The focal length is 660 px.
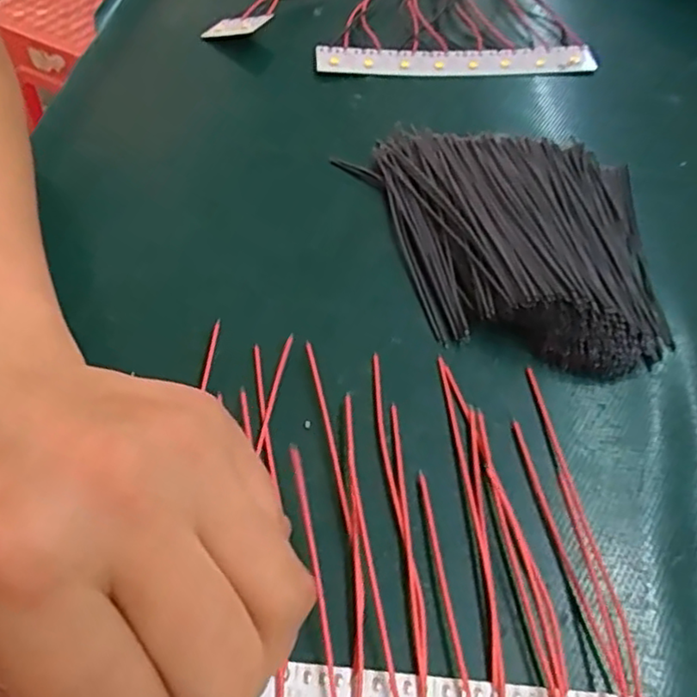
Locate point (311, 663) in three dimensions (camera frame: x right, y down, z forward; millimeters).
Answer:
(-11, 89, 187)

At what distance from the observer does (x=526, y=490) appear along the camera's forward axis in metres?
0.22

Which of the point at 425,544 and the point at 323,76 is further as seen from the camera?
the point at 323,76

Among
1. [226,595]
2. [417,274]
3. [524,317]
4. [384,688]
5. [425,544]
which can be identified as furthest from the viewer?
[417,274]

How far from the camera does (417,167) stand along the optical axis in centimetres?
30.7

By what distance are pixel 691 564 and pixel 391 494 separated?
0.311 ft

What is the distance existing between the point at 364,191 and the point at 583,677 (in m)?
0.22

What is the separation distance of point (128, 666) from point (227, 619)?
0.071ft

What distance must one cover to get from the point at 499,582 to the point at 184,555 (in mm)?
108

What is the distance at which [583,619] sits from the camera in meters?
0.20

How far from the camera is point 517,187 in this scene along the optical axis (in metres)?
0.28

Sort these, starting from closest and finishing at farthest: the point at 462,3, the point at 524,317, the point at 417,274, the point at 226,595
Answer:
the point at 226,595, the point at 524,317, the point at 417,274, the point at 462,3

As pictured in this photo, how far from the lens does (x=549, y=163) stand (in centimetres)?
29.5

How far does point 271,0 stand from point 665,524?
1.187ft

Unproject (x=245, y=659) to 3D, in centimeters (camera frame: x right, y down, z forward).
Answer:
(-2.1, 6.5, 13.8)

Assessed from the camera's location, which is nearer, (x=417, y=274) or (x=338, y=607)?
(x=338, y=607)

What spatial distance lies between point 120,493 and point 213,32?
0.34 meters

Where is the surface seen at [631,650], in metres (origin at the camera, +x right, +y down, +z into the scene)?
(0.081, 0.087, 0.189)

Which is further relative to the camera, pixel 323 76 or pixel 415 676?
pixel 323 76

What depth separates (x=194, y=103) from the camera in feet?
1.31

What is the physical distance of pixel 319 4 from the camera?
1.366 feet

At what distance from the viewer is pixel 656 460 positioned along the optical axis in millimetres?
225

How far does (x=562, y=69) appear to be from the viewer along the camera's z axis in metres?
0.37
